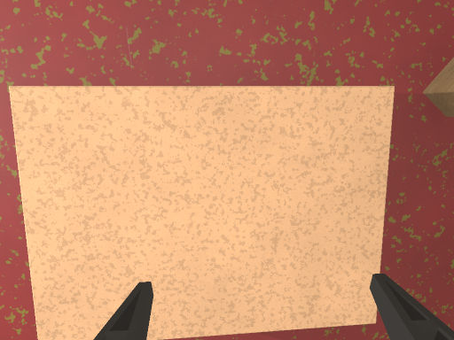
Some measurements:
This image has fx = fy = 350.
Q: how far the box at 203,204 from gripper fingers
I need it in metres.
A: 0.098 metres
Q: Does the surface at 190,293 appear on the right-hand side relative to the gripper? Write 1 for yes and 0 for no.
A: 0
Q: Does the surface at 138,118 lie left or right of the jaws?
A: left
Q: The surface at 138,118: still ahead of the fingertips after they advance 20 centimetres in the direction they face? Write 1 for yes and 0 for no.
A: 0
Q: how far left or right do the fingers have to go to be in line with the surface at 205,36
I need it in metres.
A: 0.024 metres left
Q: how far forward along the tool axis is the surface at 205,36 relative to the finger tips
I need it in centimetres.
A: 20.0 centimetres
